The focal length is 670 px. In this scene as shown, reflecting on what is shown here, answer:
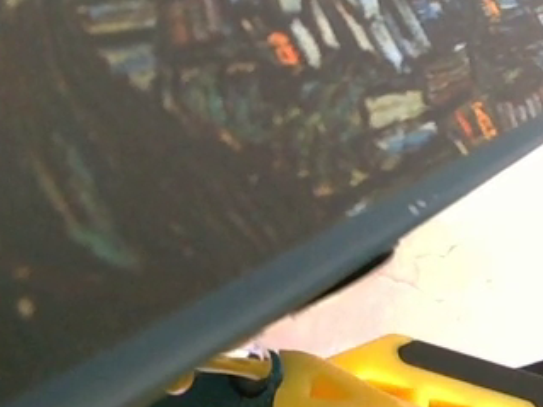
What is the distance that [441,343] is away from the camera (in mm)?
336

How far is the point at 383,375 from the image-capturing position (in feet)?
0.432

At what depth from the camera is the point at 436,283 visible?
1.077 ft

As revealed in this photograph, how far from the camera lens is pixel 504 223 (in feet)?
1.274

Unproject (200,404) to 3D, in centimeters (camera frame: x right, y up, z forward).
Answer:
(-1.0, -2.7, 9.1)

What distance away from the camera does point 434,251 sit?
32.5 cm

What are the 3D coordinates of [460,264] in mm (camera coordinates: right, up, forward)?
(92, -29, 347)

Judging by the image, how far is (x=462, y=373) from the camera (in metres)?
0.136

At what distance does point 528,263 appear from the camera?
421mm

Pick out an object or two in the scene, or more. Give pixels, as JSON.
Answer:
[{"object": "painted tin", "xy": [75, 75]}]

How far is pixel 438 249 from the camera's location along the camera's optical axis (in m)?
0.328
